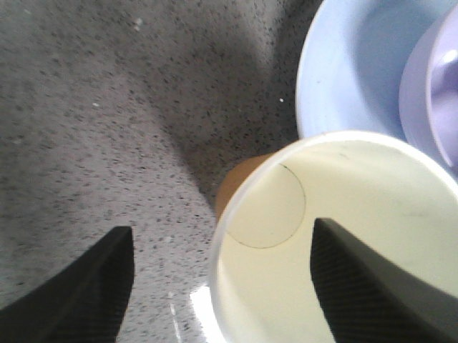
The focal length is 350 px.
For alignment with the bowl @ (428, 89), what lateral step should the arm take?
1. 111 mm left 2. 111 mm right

2

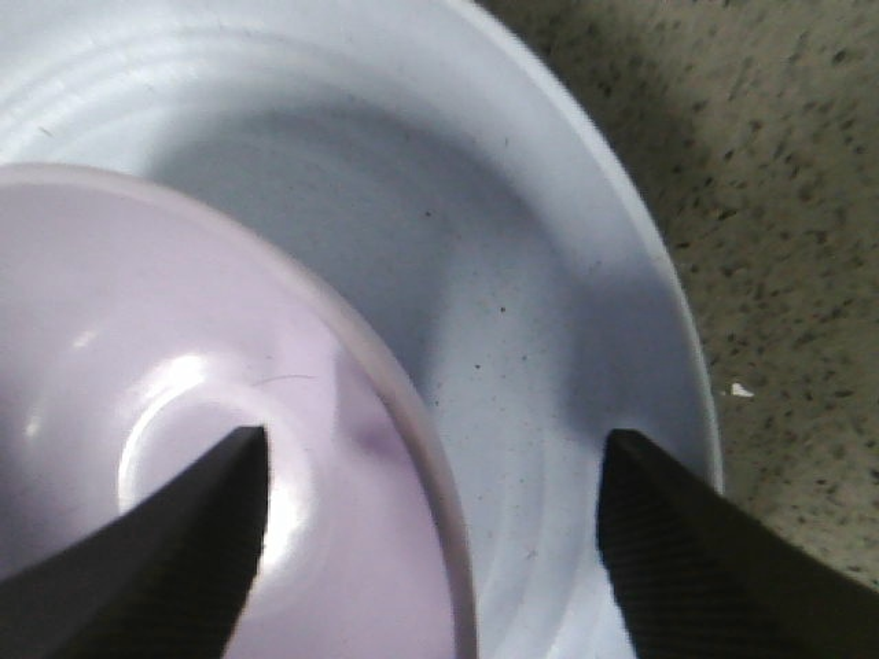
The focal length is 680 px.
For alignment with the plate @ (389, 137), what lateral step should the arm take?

10 mm left

